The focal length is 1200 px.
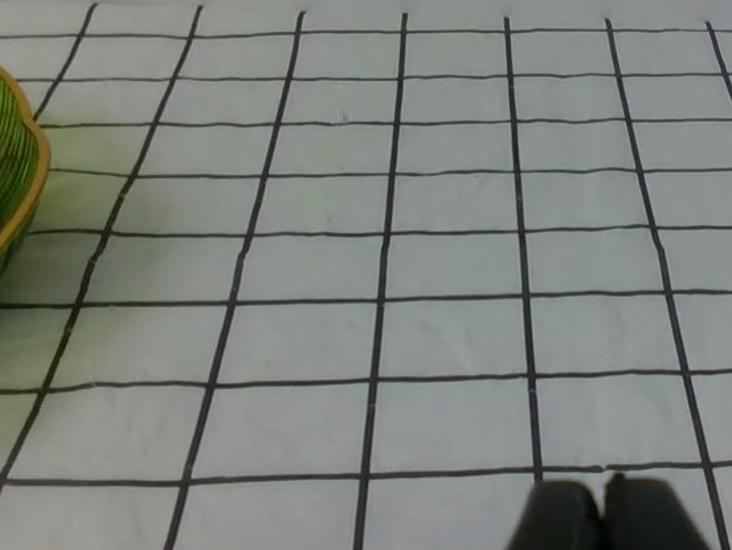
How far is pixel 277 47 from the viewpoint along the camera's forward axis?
1.978 ft

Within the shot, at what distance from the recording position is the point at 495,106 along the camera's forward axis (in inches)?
21.70

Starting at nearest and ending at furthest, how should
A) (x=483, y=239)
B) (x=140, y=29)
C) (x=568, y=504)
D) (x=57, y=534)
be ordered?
(x=568, y=504)
(x=57, y=534)
(x=483, y=239)
(x=140, y=29)

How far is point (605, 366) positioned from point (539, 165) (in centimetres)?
12.9

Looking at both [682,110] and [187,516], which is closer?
[187,516]

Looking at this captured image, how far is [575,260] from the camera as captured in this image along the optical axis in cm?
45.9

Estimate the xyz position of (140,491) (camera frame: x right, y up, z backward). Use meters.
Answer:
(-0.067, -0.065, -0.382)

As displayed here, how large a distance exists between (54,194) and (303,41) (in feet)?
0.518

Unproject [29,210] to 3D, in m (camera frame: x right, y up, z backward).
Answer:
(-0.106, 0.021, -0.408)

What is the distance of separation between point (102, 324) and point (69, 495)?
0.079 meters

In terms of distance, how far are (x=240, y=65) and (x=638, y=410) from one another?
0.287 m

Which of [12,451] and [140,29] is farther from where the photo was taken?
[140,29]

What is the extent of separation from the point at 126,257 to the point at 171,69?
14.5 cm

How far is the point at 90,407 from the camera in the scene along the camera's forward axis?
413 mm

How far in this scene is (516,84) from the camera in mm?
566

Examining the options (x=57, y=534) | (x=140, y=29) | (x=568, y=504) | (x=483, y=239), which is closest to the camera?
(x=568, y=504)

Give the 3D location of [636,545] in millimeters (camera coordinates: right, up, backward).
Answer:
(22, -22, -97)

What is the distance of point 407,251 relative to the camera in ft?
1.540

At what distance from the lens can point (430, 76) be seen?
57.6cm

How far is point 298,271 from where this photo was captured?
0.462 m

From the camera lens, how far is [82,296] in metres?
0.458

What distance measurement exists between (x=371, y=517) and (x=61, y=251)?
182 mm

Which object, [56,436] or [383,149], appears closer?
[56,436]
